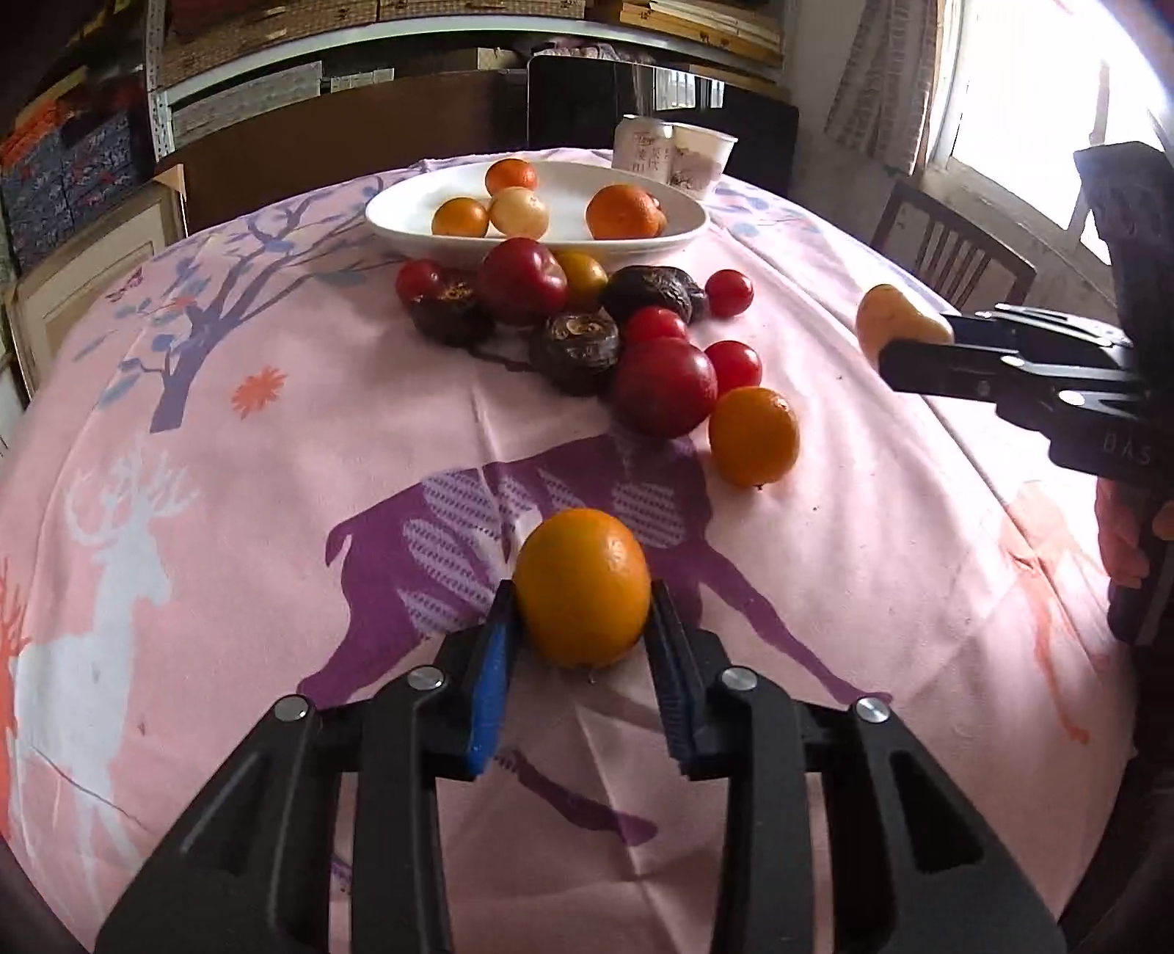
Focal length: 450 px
To wedge a folded napkin into the gap between the yellow fruit near [886, 316] and the orange fruit near [580, 574], which side of the orange fruit near [580, 574] should it go against, from the camera's view: left or right?
right
If a text caption were centered exactly between the yellow fruit near [886, 316] and the orange fruit near [580, 574], on which side of the caption would the yellow fruit near [886, 316] be: left or right?
right
